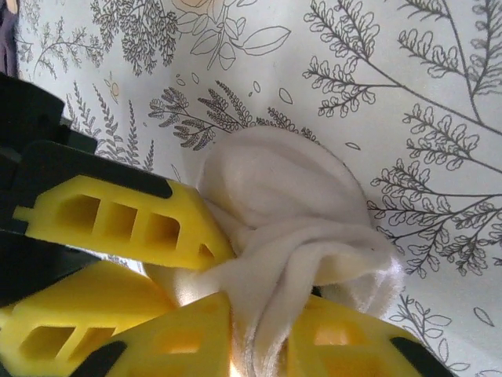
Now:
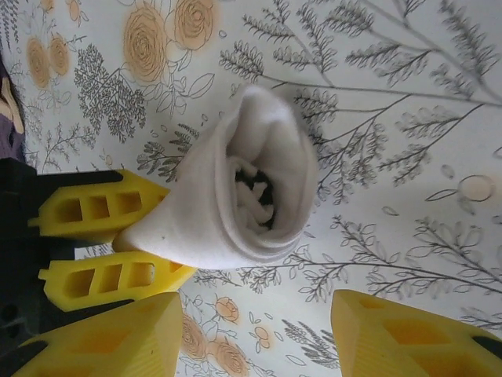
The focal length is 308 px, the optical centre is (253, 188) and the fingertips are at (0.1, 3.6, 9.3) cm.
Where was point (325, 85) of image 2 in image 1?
[468, 116]
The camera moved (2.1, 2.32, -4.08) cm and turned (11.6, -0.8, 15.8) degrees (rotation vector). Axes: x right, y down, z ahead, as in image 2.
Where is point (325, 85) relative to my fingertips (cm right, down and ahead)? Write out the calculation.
In image 1: (468, 116)
Lens distortion: small
Corrected for the turn = (468, 116) rotated by (-11.6, 0.8, -15.8) degrees = (446, 125)
Shift in x = 446 - 325 = 121 px
Pixels from centre = 446 - 253 = 193 px
Depth = (focal length * move right - pixels from centre * move ahead) / shift = (308 * 2.1 - 193 * (-4.08)) / 121 = (646.8 - (-787.44)) / 121 = 1434.24 / 121 = 11.9 cm
Right of the camera = (x - centre x) * depth / focal length = (325 - 253) * 11.9 / 308 = 2.8 cm
Down from the camera = (y - centre y) * depth / focal length = (85 - 188) * 11.9 / 308 = -4.0 cm
From the fingertips = (right, down, depth) - fingertips = (2.8, -4.0, 11.9) - (0.1, 3.6, 9.3) = (2.7, -7.6, 2.6) cm
Would closing now pinch that exact spot? no
